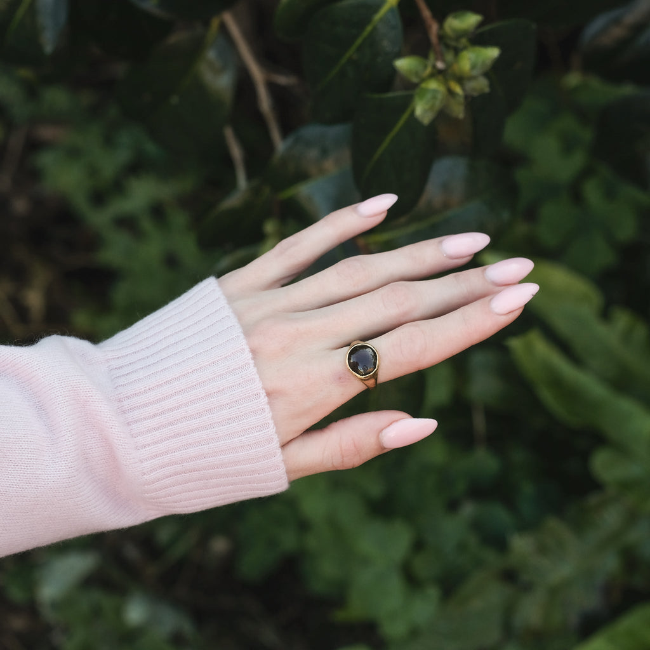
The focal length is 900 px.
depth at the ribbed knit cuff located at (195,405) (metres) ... 0.404
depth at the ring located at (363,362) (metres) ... 0.401
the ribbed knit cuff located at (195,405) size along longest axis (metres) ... 0.093
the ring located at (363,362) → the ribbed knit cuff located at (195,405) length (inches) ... 3.1
